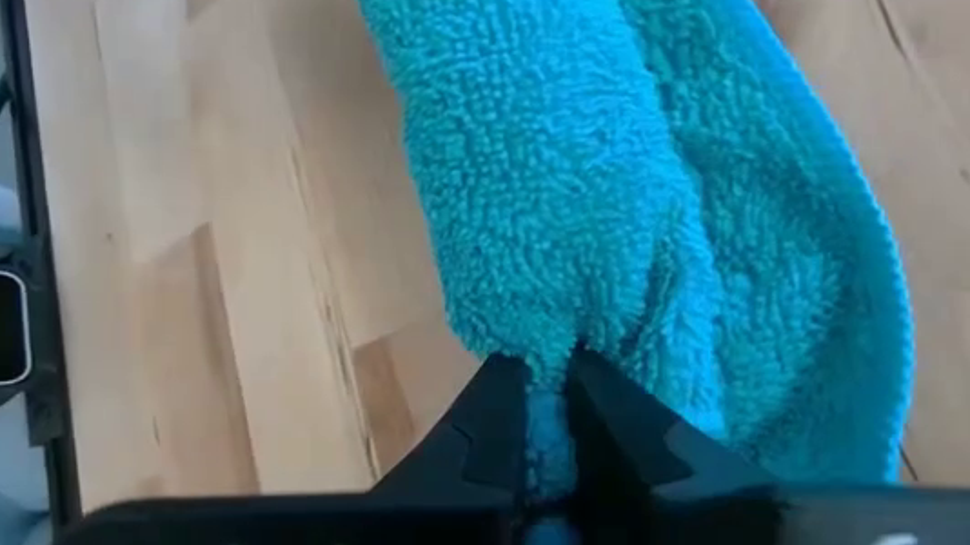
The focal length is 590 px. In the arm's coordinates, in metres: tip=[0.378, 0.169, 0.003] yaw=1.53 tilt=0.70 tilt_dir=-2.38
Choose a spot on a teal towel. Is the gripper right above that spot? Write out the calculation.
Teal towel: pixel (600, 336)
Spot straight below the gripper: (554, 371)
Gap right in the image ≈ 0.013 m
Gap up in the image ≈ 0.007 m
Image right, in the arm's axes = (cos(yaw), sin(yaw)) = (cos(1.53), sin(1.53)) = (0.041, 0.999)
Image up, in the arm's axes = (-sin(yaw), cos(yaw)) = (-0.999, 0.041)
Move = gap right × image right + gap up × image up = 0.013 × (0.041, 0.999) + 0.007 × (-0.999, 0.041) = (-0.006, 0.013) m
Goal = tip + move = (0.378, 0.169) + (-0.006, 0.013) = (0.372, 0.182) m
Length of the move = √((-0.006)² + 0.013²) = 0.014 m
Lined up (within 0.02 m)? 0.014 < 0.02, so yes
